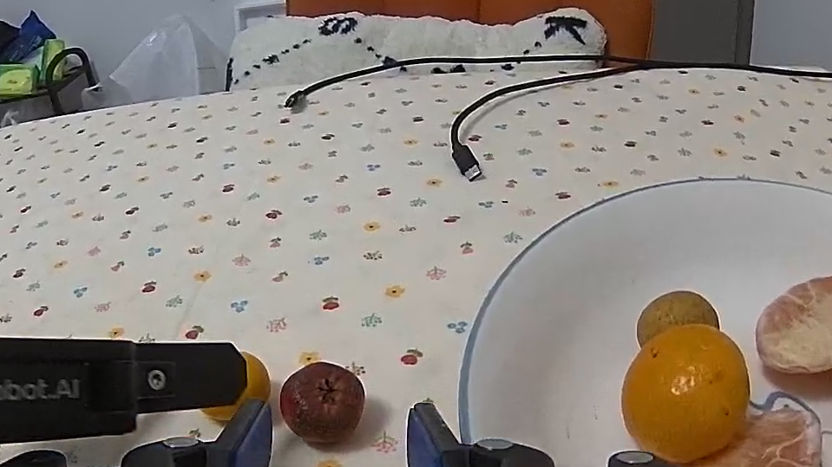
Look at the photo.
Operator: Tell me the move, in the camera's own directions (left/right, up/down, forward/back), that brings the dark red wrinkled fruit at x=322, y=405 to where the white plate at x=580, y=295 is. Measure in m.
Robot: right: 0.086 m; up: 0.033 m; forward: 0.010 m
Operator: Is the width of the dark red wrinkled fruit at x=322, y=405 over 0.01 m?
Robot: yes
